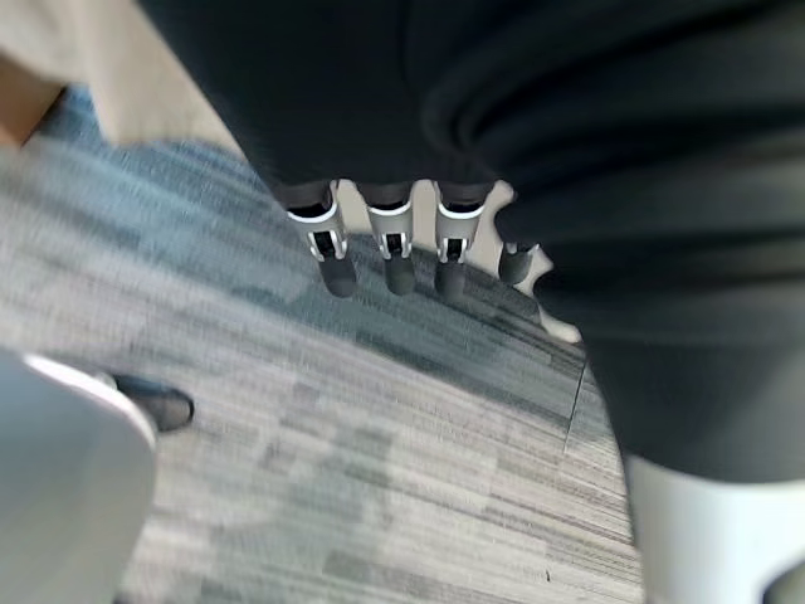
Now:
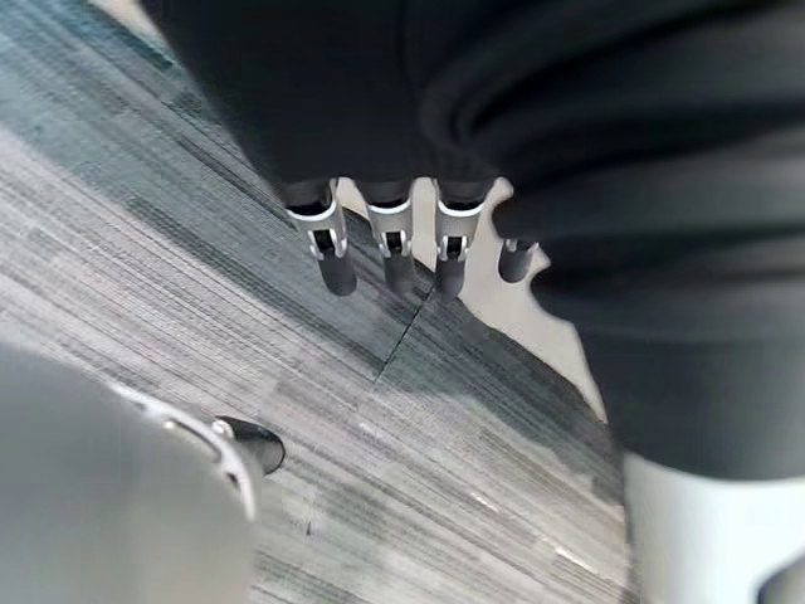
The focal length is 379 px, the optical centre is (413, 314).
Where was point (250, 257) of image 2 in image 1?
[451, 356]
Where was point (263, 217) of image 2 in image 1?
[451, 317]
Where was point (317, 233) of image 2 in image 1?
on the gripper
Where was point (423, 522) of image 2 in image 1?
[630, 550]
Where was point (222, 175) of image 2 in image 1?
hidden
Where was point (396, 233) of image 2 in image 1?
on the gripper
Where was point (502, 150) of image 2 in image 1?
on the gripper
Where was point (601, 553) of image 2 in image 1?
hidden
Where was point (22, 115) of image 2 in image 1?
[254, 284]
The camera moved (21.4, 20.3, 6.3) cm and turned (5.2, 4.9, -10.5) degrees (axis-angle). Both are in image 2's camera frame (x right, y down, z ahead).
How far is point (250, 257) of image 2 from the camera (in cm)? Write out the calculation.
Match in image 1: (451, 356)
Lens distortion: small
Corrected for the turn = (451, 356) rotated by (-5.2, -4.9, 10.5) degrees = (407, 394)
Parallax in x = 407 - 250 = 157 px
Pixels from centre = 407 - 413 = -6 px
Depth = (focal length · move right - pixels from centre · move ahead) / parallax = (379 · 21.4 - (-6) · 6.3) / 157 = (8110.6 - (-37.8)) / 157 = 8148.4 / 157 = 51.9 cm
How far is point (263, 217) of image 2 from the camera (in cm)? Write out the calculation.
Match in image 1: (451, 317)
Lens distortion: small
Corrected for the turn = (451, 317) rotated by (-5.2, -4.9, 10.5) degrees = (414, 355)
Parallax in x = 414 - 263 = 151 px
Pixels from centre = 414 - 413 = 1 px
Depth = (focal length · move right - pixels from centre · move ahead) / parallax = (379 · 21.4 - 1 · 6.3) / 151 = (8110.6 - 6.3) / 151 = 8104.3 / 151 = 53.7 cm
